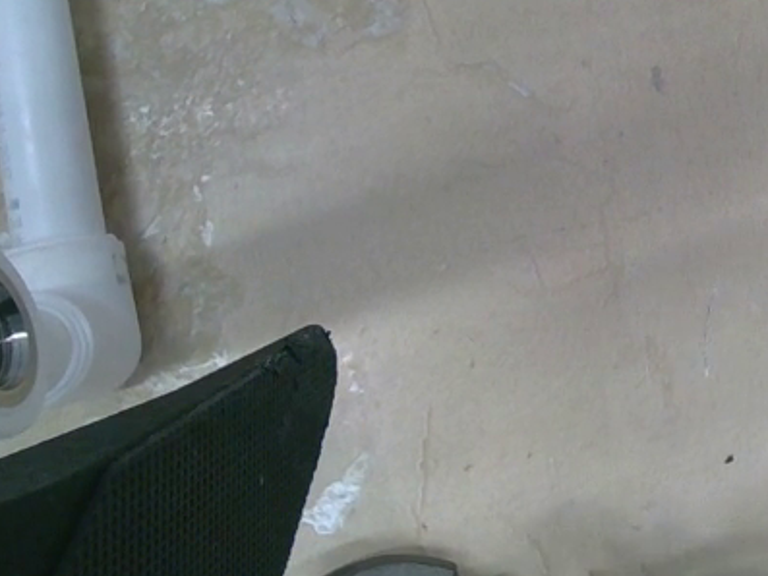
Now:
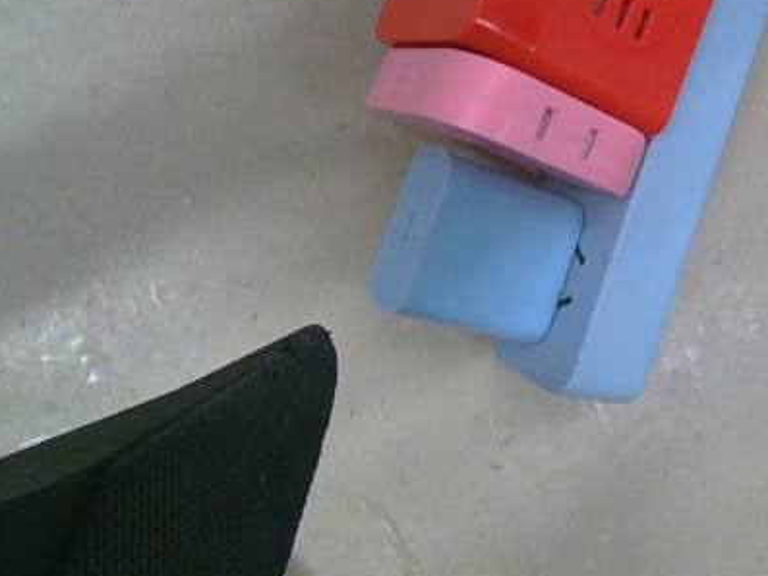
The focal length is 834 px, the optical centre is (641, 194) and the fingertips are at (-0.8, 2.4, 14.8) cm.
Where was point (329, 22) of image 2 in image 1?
[564, 151]
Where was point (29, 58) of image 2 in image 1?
[363, 151]
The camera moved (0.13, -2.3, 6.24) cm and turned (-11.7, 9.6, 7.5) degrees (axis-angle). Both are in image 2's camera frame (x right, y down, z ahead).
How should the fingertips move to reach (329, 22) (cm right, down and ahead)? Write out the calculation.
Match in image 1: (564, 151)
Lens distortion: small
With the camera's turn undone = (564, 151) rotated by (11.7, -9.6, -7.5) degrees = (398, -7)
Disparity in x = 398 − 329 = 69 px
Pixels from centre = 398 − 641 = -243 px
Depth = (focal length × move right − pixels from centre × move ahead) / disparity = (834 × 0.13 − (-243) × 6.24) / 69 = (108.42 − (-1516.32)) / 69 = 1624.74 / 69 = 23.5 cm
Right of the camera = (x − centre x) × depth / focal length = (329 − 641) × 23.5 / 834 = -8.8 cm
Down from the camera = (y − centre y) × depth / focal length = (22 − 194) × 23.5 / 834 = -4.8 cm
Offset = (right, down, depth) − fingertips = (-8.8, -4.8, 23.5) − (-0.8, 2.4, 14.8) = (-8.0, -7.2, 8.7) cm
Is that point where the fingertips would close? no
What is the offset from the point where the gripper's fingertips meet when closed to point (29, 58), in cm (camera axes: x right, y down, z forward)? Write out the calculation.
Match in image 1: (363, 151)
Lens distortion: small
With the camera's turn undone = (363, 151) rotated by (11.7, -9.6, -7.5) degrees = (170, 17)
Disparity in x = 170 − 29 = 141 px
Pixels from centre = 170 − 641 = -471 px
Depth = (focal length × move right − pixels from centre × move ahead) / disparity = (834 × 0.13 − (-471) × 6.24) / 141 = (108.42 − (-2939.04)) / 141 = 3047.46 / 141 = 21.6 cm
Right of the camera ≈ -16.1 cm
Down from the camera ≈ -3.6 cm
Offset = (right, down, depth) − fingertips = (-16.1, -3.6, 21.6) − (-0.8, 2.4, 14.8) = (-15.3, -6.0, 6.8) cm
Is that point where the fingertips would close? no
